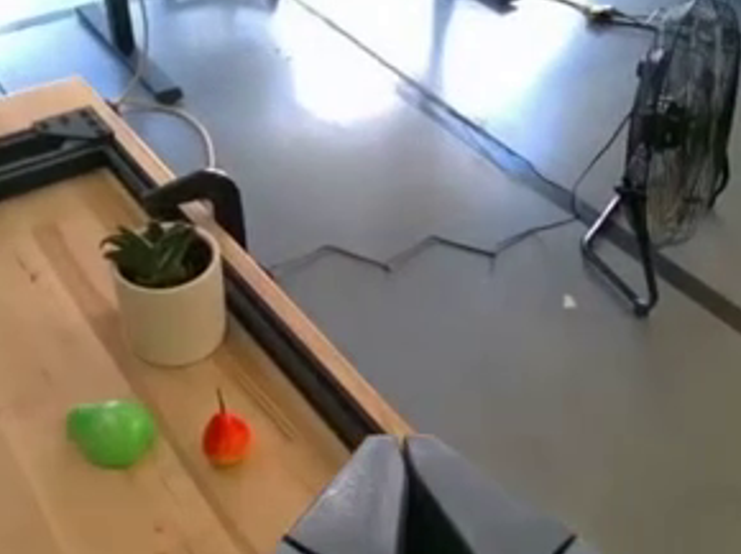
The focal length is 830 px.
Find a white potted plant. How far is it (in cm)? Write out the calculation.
Pixel: (167, 256)
Edges: (153, 222), (190, 360)
Apparent size = √((190 − 153)² + (360 − 222)²) = 143 px
Actual size ≈ 10.1 cm
Depth = focal length × actual size / apparent size = 830 × 10.1 / 143 = 58.6 cm
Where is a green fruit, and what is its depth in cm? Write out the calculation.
Pixel: (108, 425)
Edges: (70, 435), (154, 435)
Apparent size = 154 − 70 = 84 px
Actual size ≈ 5.5 cm
Depth = focal length × actual size / apparent size = 830 × 5.5 / 84 = 54.3 cm
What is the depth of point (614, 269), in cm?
202.1
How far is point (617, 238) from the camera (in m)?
2.098
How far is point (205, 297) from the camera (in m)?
0.569
